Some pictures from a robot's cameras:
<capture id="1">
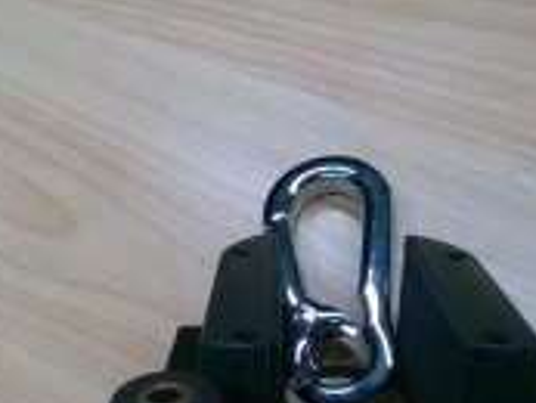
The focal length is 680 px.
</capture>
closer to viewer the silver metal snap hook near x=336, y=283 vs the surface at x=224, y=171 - The silver metal snap hook near x=336, y=283.
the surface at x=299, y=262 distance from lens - 10.6 cm.
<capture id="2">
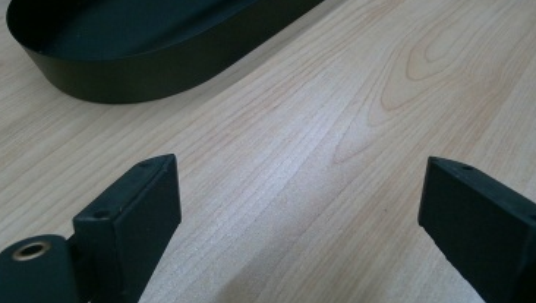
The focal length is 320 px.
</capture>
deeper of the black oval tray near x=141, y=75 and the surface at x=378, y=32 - The surface at x=378, y=32.
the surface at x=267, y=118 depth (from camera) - 17.2 cm.
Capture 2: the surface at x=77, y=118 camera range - 18.0 cm.
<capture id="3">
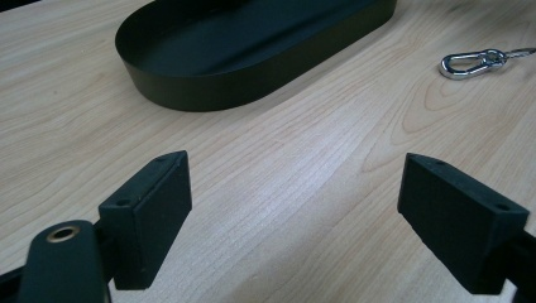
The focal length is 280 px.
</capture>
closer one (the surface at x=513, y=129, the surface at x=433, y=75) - The surface at x=513, y=129.
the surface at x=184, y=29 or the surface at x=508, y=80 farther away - The surface at x=184, y=29.
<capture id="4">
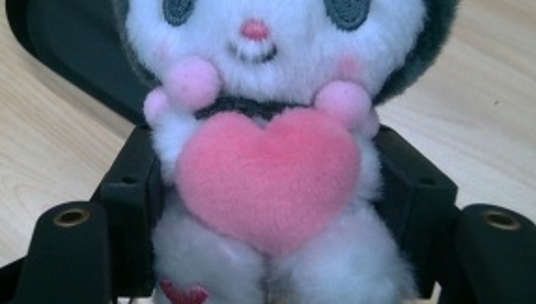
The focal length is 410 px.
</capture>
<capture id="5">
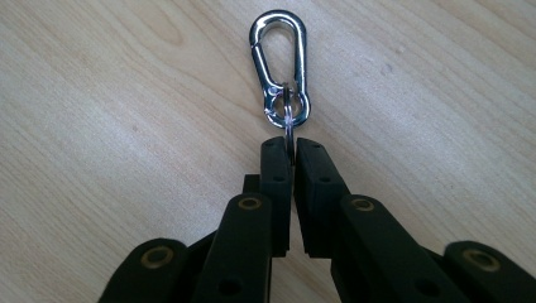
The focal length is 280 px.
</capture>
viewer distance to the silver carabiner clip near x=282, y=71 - 11.4 cm.
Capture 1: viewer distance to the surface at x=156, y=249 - 12.7 cm.
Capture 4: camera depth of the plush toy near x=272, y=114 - 8.1 cm.
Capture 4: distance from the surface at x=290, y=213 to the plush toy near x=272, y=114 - 2.0 cm.
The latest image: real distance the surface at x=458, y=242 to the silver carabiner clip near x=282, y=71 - 8.4 cm.
